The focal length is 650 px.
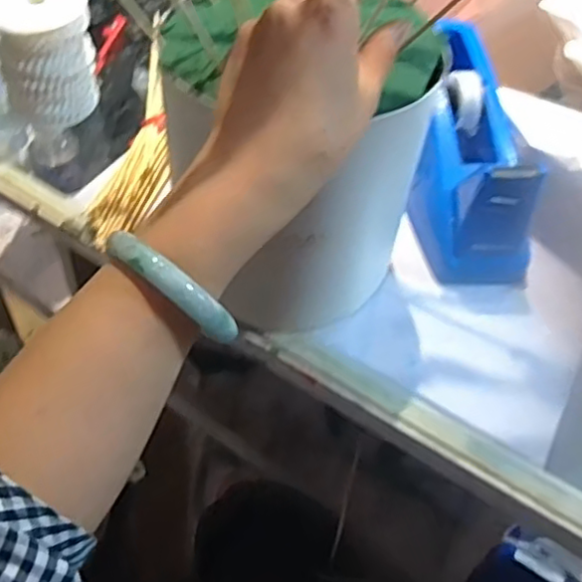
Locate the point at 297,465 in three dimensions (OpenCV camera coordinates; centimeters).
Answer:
(0.3, 14.9, 61.8)

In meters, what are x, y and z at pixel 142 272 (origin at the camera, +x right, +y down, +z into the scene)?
(-0.060, -0.008, 0.261)

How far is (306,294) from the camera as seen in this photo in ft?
1.524

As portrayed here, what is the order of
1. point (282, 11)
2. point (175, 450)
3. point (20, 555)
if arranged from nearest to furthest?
point (20, 555)
point (282, 11)
point (175, 450)

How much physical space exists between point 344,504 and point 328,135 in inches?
16.08

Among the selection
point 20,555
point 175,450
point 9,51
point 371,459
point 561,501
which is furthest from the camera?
point 175,450

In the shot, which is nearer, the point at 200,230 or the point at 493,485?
the point at 200,230

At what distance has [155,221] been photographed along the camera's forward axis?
0.914 feet

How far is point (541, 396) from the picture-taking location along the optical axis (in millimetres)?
478

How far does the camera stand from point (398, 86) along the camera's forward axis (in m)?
0.345

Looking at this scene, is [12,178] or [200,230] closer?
[200,230]

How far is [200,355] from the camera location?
630 millimetres

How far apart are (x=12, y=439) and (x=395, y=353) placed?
288 mm

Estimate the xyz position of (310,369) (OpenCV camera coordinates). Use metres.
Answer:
(0.011, 0.050, 0.466)

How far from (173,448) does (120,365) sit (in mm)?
793

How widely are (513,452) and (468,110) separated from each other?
0.244 metres

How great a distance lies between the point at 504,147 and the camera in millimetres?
520

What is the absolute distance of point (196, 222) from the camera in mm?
272

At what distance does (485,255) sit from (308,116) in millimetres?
274

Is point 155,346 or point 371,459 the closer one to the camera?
point 155,346

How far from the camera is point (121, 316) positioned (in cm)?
26.3

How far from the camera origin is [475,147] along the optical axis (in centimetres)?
52.0

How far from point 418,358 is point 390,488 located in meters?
0.167
